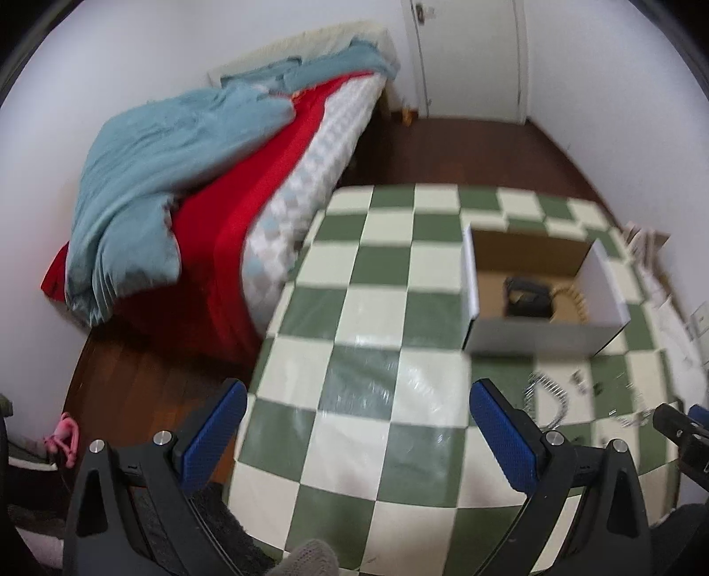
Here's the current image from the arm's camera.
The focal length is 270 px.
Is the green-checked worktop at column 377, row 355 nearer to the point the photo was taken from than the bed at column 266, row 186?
Yes
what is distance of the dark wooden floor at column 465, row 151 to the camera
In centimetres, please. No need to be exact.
Approximately 139cm.
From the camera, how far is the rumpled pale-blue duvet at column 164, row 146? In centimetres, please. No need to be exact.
It's about 51cm away.
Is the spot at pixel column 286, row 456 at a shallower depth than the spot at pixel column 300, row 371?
Yes
